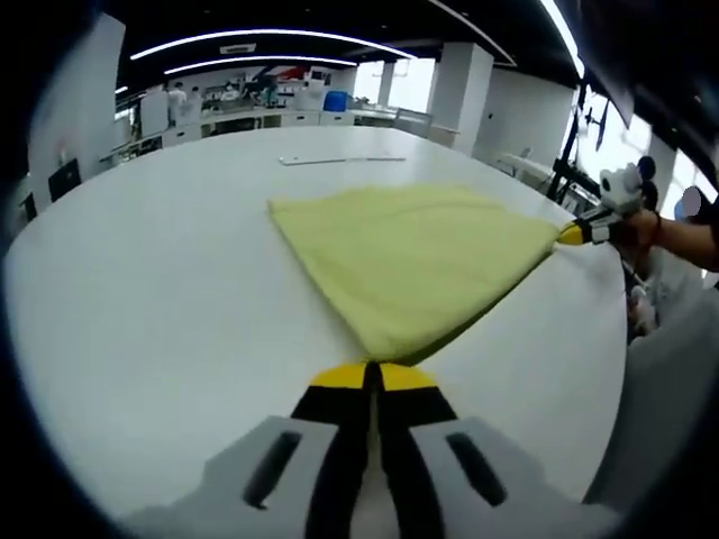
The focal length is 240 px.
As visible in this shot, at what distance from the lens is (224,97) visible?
3.77 m

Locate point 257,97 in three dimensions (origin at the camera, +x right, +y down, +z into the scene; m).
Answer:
(-2.791, -4.187, 4.279)

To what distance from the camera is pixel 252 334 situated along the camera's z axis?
132 millimetres

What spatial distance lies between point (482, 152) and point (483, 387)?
17.838 ft

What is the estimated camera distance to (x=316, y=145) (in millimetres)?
554

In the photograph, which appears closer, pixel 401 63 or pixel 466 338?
pixel 466 338

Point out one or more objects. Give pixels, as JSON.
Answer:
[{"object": "white bench", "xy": [146, 292]}]

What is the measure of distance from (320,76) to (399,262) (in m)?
5.82

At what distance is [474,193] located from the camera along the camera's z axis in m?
0.41

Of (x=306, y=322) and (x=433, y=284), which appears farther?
(x=433, y=284)

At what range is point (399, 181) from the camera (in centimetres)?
39.3

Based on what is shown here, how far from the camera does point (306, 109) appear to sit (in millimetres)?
2043

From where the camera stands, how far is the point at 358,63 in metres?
4.90

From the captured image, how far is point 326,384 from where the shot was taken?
0.09 m

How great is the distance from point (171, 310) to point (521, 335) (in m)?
0.28

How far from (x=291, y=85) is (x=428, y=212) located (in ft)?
22.39

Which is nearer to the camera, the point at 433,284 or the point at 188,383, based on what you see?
the point at 188,383

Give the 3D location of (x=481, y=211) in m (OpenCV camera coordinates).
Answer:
(0.168, -0.082, 0.325)
